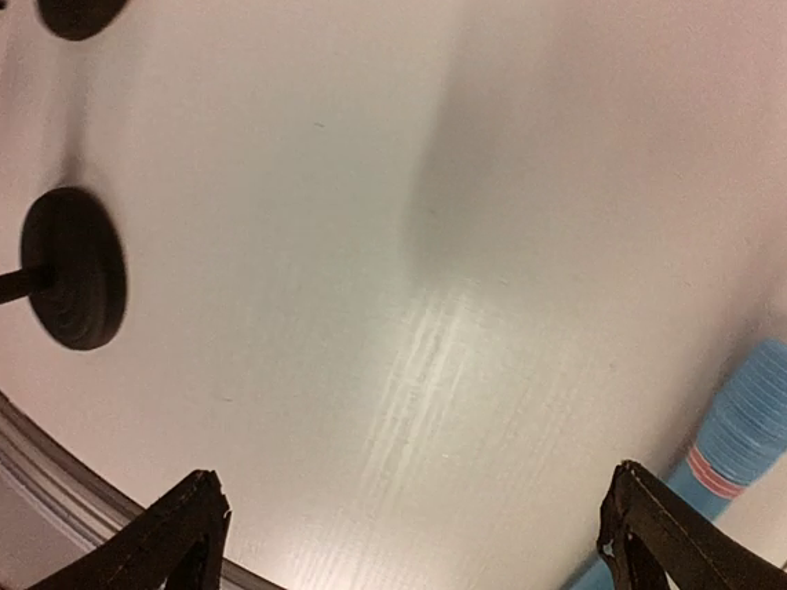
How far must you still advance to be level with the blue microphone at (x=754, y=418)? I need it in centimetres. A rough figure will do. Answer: roughly 5 centimetres
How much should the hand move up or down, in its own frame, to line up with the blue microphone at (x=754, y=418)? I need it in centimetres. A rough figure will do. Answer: down by 4 centimetres
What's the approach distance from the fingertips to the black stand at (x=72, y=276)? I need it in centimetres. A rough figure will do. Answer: roughly 16 centimetres
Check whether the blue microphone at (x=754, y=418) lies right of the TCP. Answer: yes
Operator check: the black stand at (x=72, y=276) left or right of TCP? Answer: left
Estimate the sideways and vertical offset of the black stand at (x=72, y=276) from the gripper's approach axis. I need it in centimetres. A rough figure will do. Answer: left by 22 centimetres / down by 3 centimetres
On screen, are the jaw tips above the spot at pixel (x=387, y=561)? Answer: yes
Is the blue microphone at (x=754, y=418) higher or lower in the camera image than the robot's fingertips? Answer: higher
